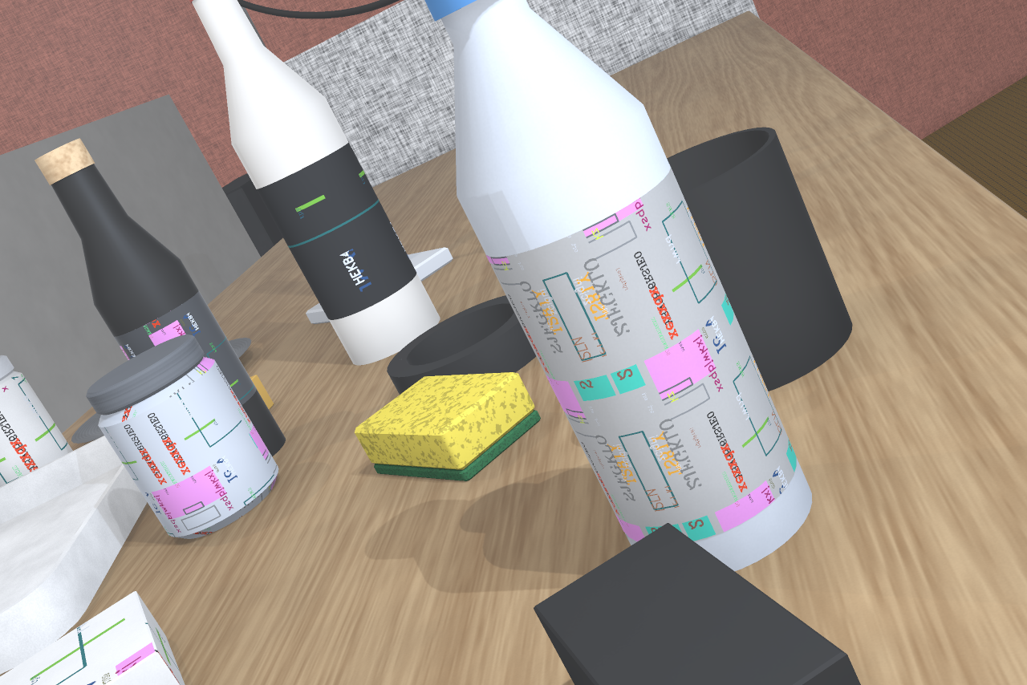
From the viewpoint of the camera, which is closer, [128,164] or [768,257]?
[768,257]

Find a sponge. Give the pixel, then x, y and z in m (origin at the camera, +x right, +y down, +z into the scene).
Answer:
(448, 426), at (-0.031, 0.040, 0.523)

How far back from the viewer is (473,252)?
1016mm

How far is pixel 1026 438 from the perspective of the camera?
13.82 inches

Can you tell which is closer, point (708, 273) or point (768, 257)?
point (708, 273)

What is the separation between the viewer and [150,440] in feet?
1.99

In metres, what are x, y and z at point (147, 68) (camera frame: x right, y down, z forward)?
(-0.920, -0.688, 2.743)

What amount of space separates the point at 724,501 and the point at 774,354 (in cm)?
12.8

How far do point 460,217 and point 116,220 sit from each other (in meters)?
0.58

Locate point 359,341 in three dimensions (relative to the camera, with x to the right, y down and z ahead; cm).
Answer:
(-11.4, -0.1, 81.3)

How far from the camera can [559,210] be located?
12.64 inches

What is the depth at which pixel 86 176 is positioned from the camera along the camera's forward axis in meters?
0.67

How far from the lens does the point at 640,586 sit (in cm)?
30.4

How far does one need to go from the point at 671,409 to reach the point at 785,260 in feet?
0.47

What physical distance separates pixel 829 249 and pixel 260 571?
34.3 cm

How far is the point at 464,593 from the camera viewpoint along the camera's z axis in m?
0.43

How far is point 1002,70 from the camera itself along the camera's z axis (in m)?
3.66

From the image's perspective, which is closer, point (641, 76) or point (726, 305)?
point (726, 305)
